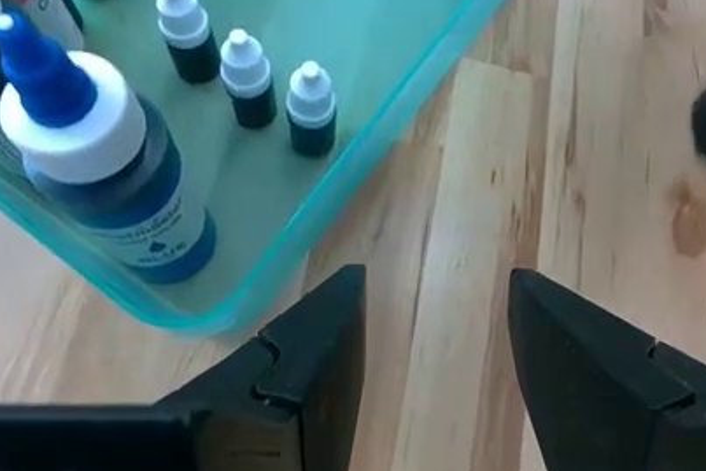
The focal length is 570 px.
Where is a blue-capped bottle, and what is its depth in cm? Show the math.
Location: (86, 130)
Endpoints: (46, 196), (142, 99)
Size in pixels = √((142 - 46)² + (196 - 99)²) = 136 px
True size ≈ 3.3 cm
Distance = focal length · true size / size in pixels = 570 · 3.3 / 136 = 13.8 cm
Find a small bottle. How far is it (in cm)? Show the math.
Location: (312, 104)
Endpoints: (288, 109), (335, 109)
Size in pixels = 335 - 288 = 47 px
True size ≈ 1.7 cm
Distance = focal length · true size / size in pixels = 570 · 1.7 / 47 = 20.6 cm
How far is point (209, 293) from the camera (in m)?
0.208
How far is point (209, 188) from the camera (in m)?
0.224
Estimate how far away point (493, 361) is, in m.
0.210
